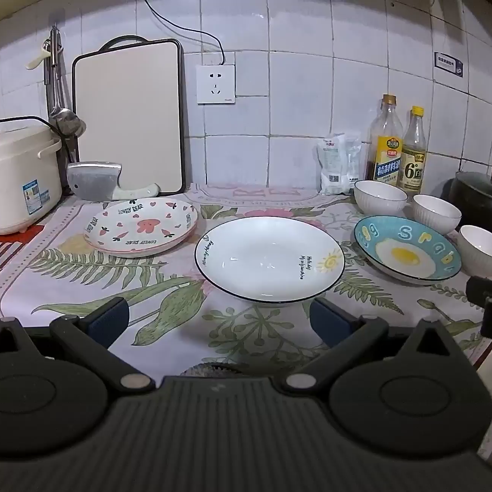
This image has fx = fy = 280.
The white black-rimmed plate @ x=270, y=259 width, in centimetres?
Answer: About 20.0 centimetres, judging by the image.
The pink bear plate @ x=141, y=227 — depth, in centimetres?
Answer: About 50.0 centimetres.
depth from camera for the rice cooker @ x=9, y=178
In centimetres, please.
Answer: It's about 44.5 centimetres away.
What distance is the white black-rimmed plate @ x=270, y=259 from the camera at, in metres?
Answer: Close to 0.398 metres.
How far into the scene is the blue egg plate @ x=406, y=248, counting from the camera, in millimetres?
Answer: The depth is 406 millimetres.
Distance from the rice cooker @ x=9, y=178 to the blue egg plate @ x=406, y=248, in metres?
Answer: Best guess: 0.755 metres.
